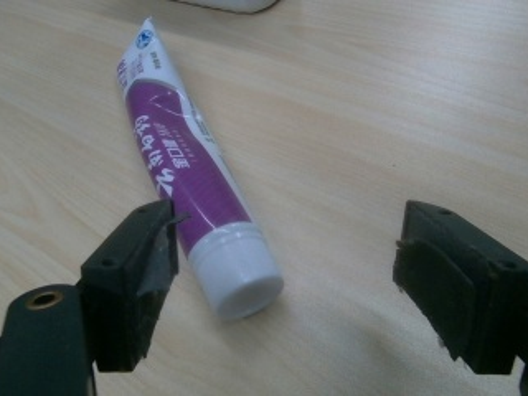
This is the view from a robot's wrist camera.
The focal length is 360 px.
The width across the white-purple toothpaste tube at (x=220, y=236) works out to 3 centimeters.
